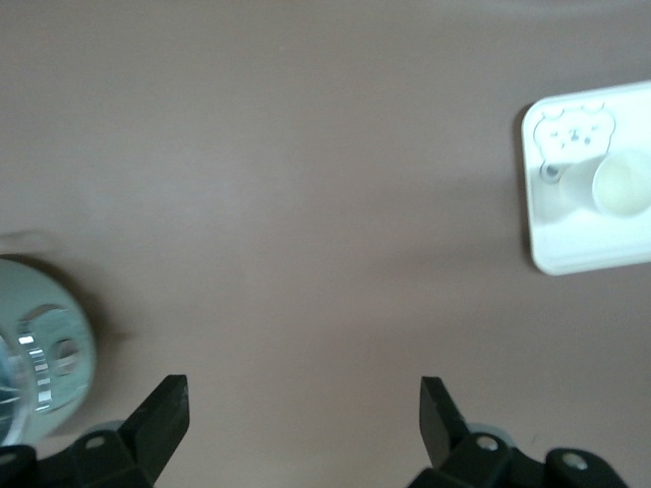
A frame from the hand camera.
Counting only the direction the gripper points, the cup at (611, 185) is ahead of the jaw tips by 27.7cm.
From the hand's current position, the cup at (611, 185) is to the right.
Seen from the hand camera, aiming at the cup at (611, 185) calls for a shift up.
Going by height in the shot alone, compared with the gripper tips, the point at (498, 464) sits lower.
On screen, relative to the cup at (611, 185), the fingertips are lower.
